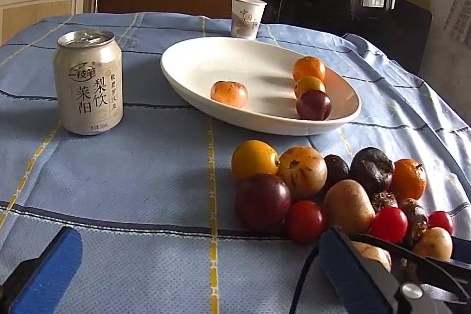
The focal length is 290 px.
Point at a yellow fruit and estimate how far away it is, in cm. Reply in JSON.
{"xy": [253, 156], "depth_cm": 22.1}
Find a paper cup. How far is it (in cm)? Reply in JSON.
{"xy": [247, 10], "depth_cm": 52.9}
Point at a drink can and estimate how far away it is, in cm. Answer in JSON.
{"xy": [89, 57], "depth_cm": 22.4}
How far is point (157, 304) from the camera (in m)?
0.150
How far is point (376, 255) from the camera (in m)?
0.154
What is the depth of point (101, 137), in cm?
27.0
